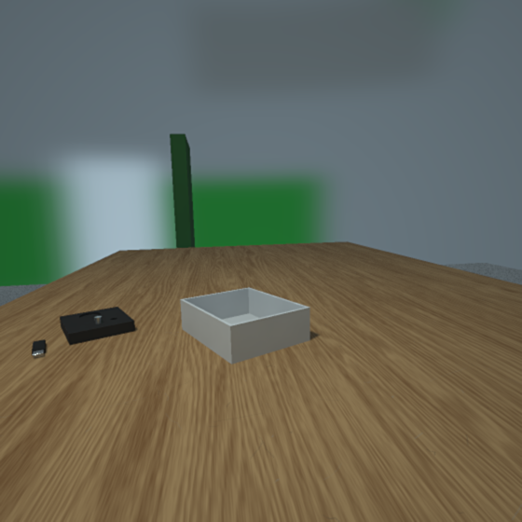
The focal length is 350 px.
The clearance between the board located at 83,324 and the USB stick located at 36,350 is 2.7cm.
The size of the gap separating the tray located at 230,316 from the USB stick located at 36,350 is 18.7cm.
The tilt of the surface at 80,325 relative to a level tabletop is 1 deg.
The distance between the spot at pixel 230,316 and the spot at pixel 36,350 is 28.3cm.
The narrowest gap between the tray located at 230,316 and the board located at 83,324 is 7.3cm.
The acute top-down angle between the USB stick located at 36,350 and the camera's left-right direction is 60 deg.
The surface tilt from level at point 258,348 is 90 deg.
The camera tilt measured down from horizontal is 9 deg.
